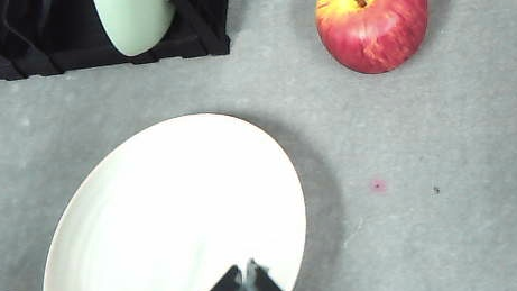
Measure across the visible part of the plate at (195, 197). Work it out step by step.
Real span ≈ 21.0 cm
Edges: (44, 285), (297, 176)
Span in the image = √((297 - 44)² + (285 - 176)²) = 275 px
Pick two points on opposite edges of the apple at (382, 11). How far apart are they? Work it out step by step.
Real span ≈ 6.8 cm
Edges: (315, 11), (426, 11)
Span in the image = 426 - 315 = 111 px
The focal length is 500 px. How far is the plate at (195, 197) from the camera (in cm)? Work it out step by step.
Distance from the camera = focal length × real span / span in the image = 500 × 21.0 / 275 = 38.2 cm
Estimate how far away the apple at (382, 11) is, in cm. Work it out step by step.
Distance from the camera = focal length × real span / span in the image = 500 × 6.8 / 111 = 30.6 cm
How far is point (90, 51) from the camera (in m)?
0.436
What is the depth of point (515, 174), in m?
0.312
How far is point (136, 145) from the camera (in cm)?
38.9
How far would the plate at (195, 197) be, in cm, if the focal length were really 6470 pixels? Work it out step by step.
Distance from the camera = focal length × real span / span in the image = 6470 × 21.0 / 275 = 494.1 cm
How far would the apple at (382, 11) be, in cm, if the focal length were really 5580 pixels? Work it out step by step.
Distance from the camera = focal length × real span / span in the image = 5580 × 6.8 / 111 = 341.8 cm
